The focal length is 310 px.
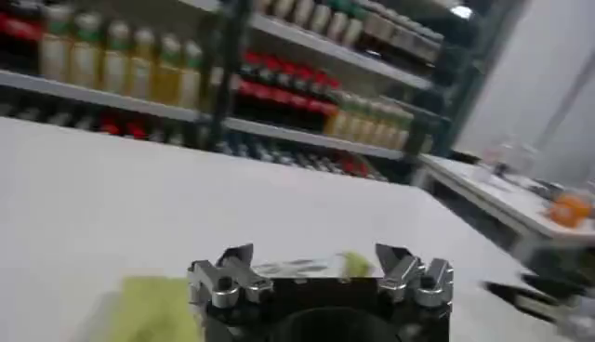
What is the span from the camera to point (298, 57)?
1.430m

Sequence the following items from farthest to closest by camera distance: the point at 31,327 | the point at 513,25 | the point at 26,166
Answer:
the point at 513,25
the point at 26,166
the point at 31,327

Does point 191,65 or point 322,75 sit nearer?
point 191,65

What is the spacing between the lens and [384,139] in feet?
4.794

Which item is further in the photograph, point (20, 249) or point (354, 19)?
point (354, 19)

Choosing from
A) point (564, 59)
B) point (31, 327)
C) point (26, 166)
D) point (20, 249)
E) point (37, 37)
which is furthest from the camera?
point (564, 59)

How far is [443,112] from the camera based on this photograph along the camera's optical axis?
1.381 meters

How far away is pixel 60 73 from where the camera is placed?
879 mm

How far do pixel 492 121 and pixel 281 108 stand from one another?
2337 mm

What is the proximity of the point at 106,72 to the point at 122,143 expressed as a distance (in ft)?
1.771

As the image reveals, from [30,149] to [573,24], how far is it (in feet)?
11.920

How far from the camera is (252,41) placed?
4.261 feet

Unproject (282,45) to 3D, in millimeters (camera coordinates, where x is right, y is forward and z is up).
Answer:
(-72, 1364, 579)

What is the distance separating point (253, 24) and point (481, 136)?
8.092 feet

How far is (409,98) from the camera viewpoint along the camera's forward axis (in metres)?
1.538

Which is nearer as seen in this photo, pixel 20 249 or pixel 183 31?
pixel 20 249

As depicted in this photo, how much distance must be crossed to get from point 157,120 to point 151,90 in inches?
8.65

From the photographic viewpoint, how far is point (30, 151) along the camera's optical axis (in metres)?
0.425

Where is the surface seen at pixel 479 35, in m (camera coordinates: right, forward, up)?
(0.749, 1.260, 0.576)

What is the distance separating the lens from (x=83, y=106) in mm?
1105

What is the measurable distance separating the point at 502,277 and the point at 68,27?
4.022 feet

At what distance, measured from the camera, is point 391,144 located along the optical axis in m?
1.491

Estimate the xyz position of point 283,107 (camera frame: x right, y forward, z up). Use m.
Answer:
(-0.060, 1.203, 0.265)
